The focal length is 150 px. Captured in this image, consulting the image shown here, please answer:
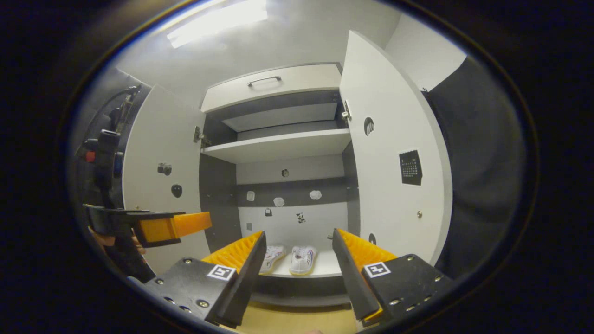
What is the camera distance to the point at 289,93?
0.378 m

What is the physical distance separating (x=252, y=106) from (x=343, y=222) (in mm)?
587

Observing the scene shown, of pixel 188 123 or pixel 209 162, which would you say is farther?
pixel 209 162

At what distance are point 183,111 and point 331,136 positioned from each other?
0.418 metres

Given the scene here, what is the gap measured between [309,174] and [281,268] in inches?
15.93

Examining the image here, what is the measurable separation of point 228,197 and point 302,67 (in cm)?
61.6

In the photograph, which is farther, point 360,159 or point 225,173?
point 225,173

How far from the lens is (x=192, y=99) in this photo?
32.8 cm

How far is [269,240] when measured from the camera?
560 mm

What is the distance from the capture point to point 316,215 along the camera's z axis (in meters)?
0.563

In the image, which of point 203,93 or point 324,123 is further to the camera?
point 324,123

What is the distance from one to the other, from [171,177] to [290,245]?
514mm

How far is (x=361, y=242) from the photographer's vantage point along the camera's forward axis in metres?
0.111

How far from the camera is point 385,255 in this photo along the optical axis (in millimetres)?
82

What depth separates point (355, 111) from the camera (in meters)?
0.305

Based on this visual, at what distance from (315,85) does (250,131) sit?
36.2 cm

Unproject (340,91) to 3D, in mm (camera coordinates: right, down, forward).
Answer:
(125, -267, 371)

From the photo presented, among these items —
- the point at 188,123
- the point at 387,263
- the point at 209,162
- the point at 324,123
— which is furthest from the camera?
the point at 324,123

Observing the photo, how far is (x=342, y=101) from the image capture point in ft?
1.219

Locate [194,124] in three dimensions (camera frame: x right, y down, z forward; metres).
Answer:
(-0.306, -0.155, 0.344)

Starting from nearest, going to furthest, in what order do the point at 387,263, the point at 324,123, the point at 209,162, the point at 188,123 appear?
the point at 387,263
the point at 188,123
the point at 209,162
the point at 324,123

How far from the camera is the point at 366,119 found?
0.837 feet

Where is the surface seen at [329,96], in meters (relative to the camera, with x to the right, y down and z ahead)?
(0.095, -0.256, 0.394)
